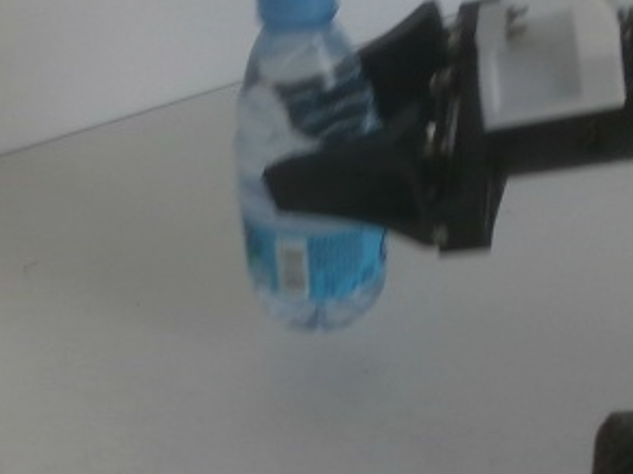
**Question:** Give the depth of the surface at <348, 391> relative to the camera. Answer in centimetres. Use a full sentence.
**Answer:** The surface at <348, 391> has a depth from the camera of 46.1 cm.

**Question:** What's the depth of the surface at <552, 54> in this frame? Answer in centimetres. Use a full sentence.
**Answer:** Seen from the camera, the surface at <552, 54> lies at a depth of 34.0 cm.

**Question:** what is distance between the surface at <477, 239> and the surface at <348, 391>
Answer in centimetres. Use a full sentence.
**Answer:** A straight line from the surface at <477, 239> to the surface at <348, 391> would be 14.3 cm long.

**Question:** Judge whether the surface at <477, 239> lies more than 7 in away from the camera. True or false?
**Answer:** True.

